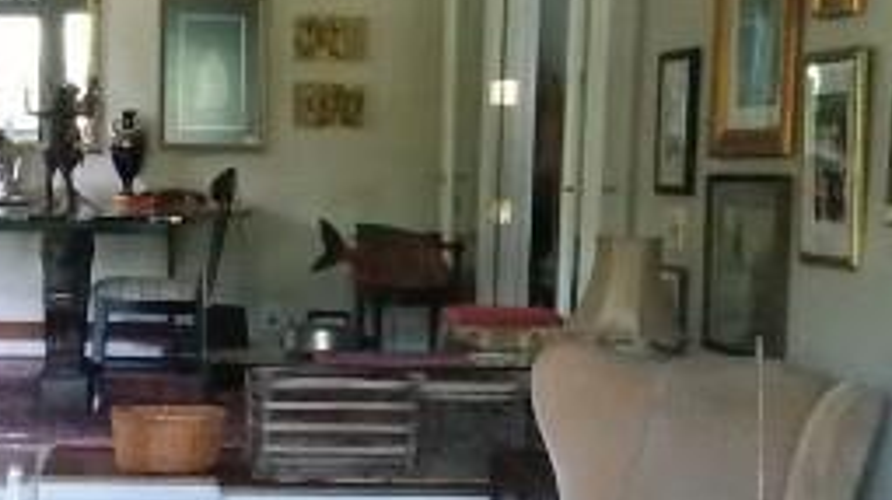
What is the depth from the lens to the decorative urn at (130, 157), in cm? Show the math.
Edge pixels: (133, 109), (122, 194)
Real size across the line of sight ≈ 36.5 cm
Size in pixels = √((133 - 122)² + (194 - 109)²) = 86 px
Focal length ≈ 2010 px
Depth = focal length × real size / size in pixels = 2010 × 36.5 / 86 = 853.1 cm
